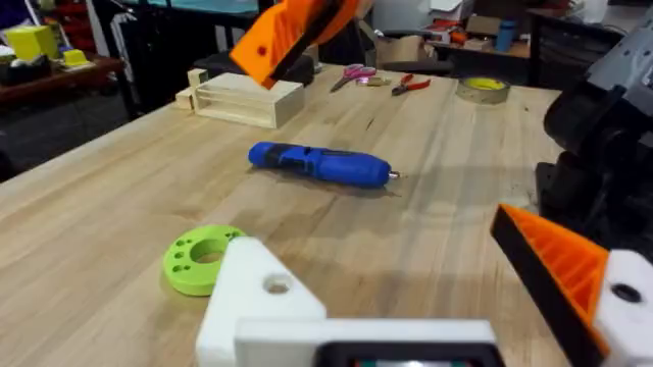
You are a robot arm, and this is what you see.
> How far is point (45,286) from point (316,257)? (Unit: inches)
about 10.7 inches
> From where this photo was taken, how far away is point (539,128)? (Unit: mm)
about 666 millimeters
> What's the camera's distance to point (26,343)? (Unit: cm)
about 31.6 centimeters
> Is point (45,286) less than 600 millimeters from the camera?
yes
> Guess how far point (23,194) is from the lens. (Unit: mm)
about 504 millimeters
